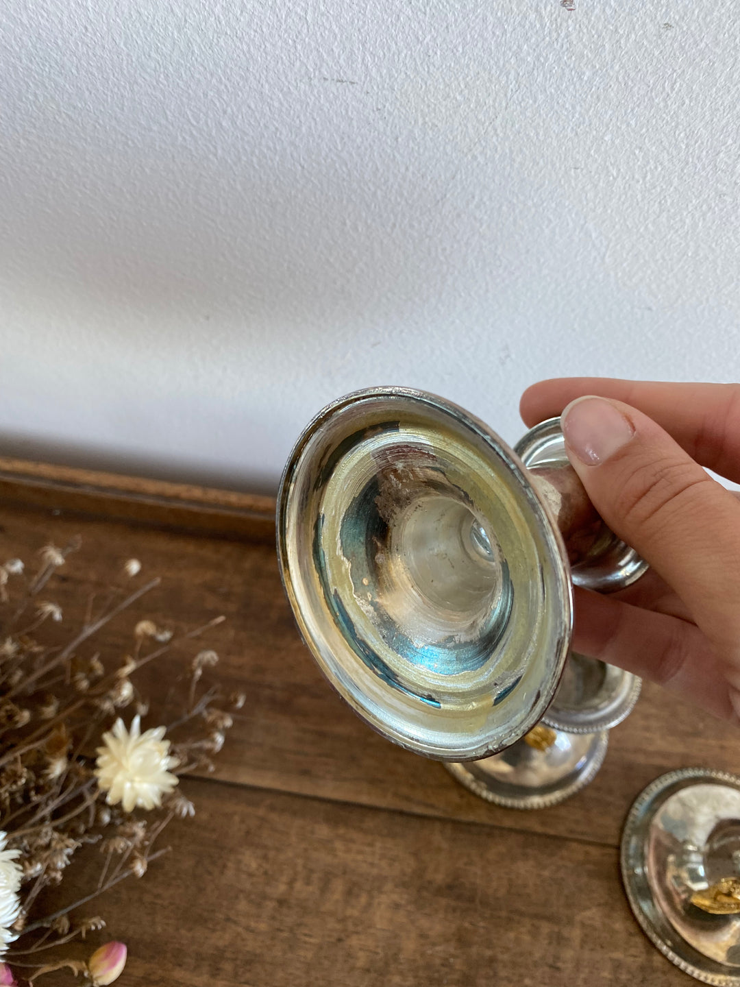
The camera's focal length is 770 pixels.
<question>How far does the camera sit from the candlestick base located at column 536, row 771? Answer in a sentence.</question>
<answer>I'd say 14.7 inches.</answer>
<question>How far does the camera sit from the white straw flower located at column 136, row 766? Answer in a sentence.</question>
<answer>I'd say 12.4 inches.</answer>
<question>How far does the camera sit from point column 532, row 264? Answer in a sentence.</question>
<answer>I'd say 12.6 inches.</answer>
<question>How far does the camera sit from point column 421, row 185? Answer in a sentence.</question>
<answer>I'd say 11.6 inches.</answer>
<question>How far does the camera sit from point column 632, row 391? Answer in a sentence.</question>
<answer>I'd say 13.7 inches.</answer>
